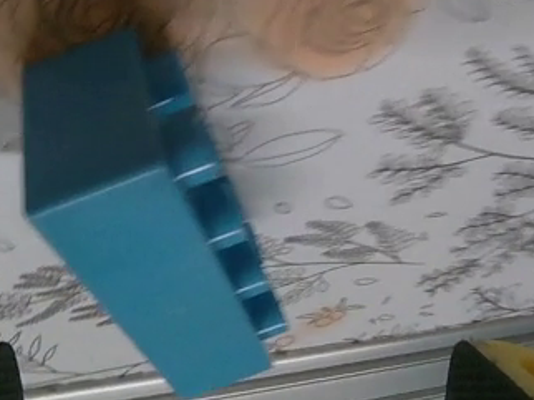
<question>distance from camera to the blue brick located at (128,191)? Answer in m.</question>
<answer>Roughly 0.082 meters.</answer>
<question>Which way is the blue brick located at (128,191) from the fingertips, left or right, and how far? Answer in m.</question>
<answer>Left: 0.014 meters.</answer>
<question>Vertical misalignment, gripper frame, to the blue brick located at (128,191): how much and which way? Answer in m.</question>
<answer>Up: 0.030 meters.</answer>
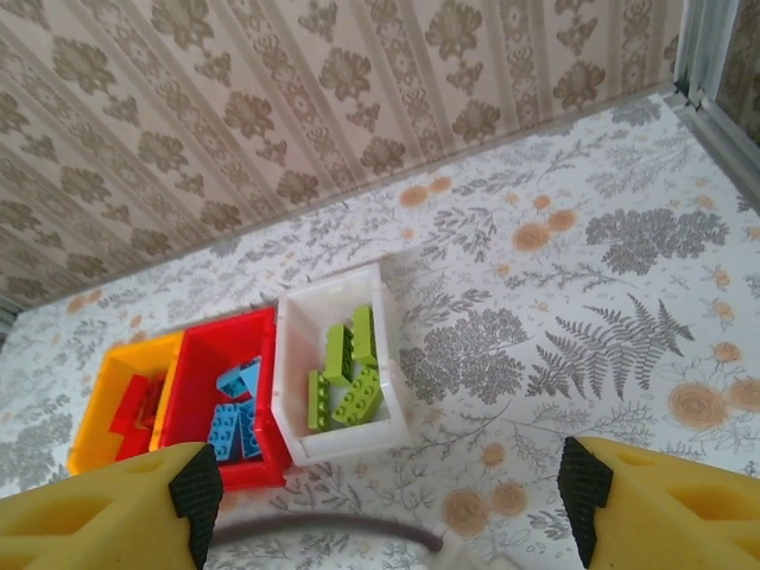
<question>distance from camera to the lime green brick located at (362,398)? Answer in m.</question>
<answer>Roughly 0.475 meters.</answer>
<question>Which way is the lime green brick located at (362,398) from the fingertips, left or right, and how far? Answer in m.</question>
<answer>Left: 0.020 meters.</answer>
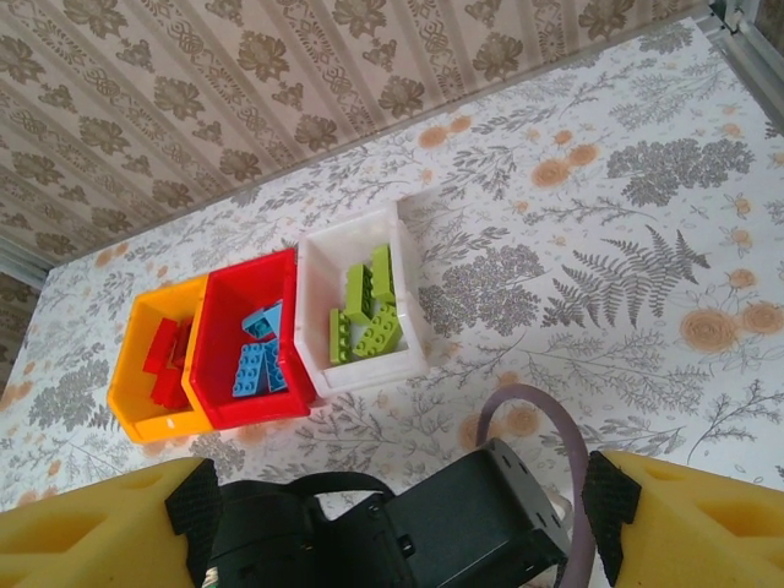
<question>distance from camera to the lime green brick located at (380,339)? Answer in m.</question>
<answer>Roughly 0.502 meters.</answer>
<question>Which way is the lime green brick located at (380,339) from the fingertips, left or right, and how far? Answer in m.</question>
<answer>Left: 0.014 meters.</answer>
